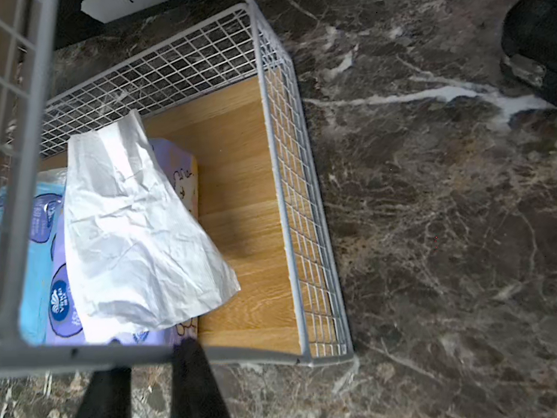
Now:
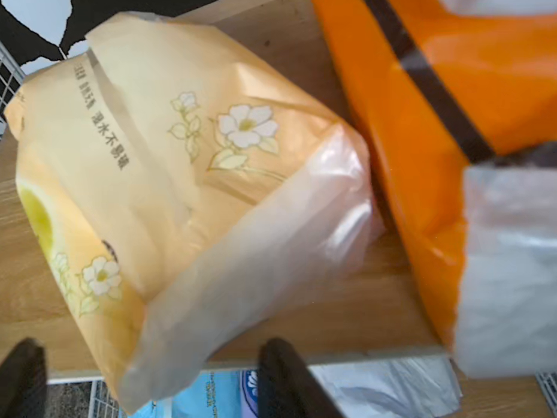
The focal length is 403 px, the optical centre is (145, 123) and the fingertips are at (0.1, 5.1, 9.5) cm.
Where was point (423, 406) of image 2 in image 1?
[176, 310]
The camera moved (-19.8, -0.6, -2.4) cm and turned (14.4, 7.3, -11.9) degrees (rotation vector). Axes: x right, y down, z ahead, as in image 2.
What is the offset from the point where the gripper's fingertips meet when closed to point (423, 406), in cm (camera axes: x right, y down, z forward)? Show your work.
Same point in image 1: (176, 310)
Lens distortion: small
Without the rotation = (176, 310) rotated by (-14.4, -7.3, 11.9) degrees = (68, 451)
Disparity in x = 68 - 423 = -355 px
Pixels from centre = 68 - 145 = -77 px
Depth = (focal length × move right - pixels from centre × move ahead) / disparity = (403 × (-19.8) - (-77) × (-2.4)) / (-355) = (-7979.4 - 184.8) / (-355) = -8164.2 / (-355) = 23.0 cm
Right of the camera ≈ 15.9 cm
Down from the camera ≈ 15.1 cm
Offset = (right, down, depth) - fingertips = (15.9, 15.1, 23.0) - (0.1, 5.1, 9.5) = (15.8, 10.0, 13.5) cm
Between the fingers? no
